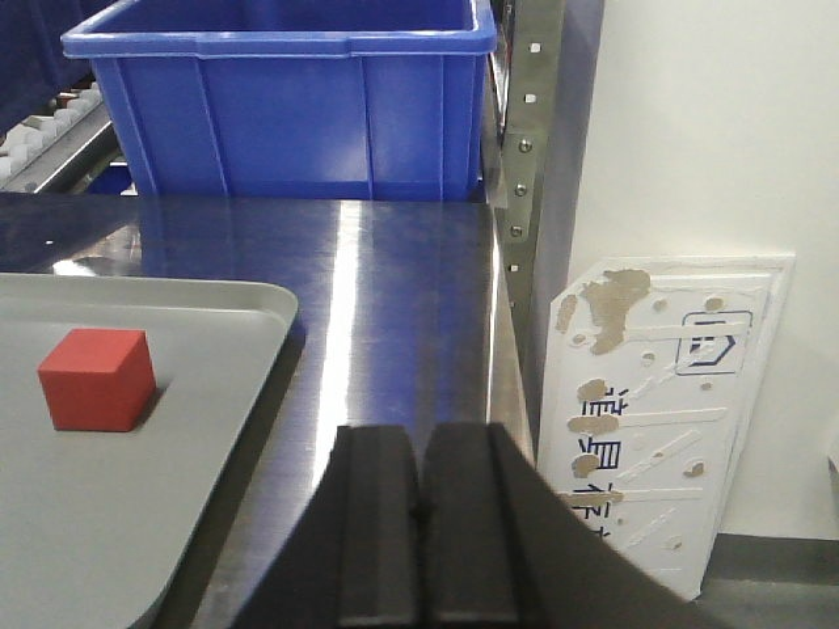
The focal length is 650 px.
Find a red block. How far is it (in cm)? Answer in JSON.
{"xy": [97, 376], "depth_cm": 30.2}
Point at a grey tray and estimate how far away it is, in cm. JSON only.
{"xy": [100, 507], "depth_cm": 28.0}
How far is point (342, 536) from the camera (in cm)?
8.3
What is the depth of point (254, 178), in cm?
61.1
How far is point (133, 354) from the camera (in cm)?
31.8
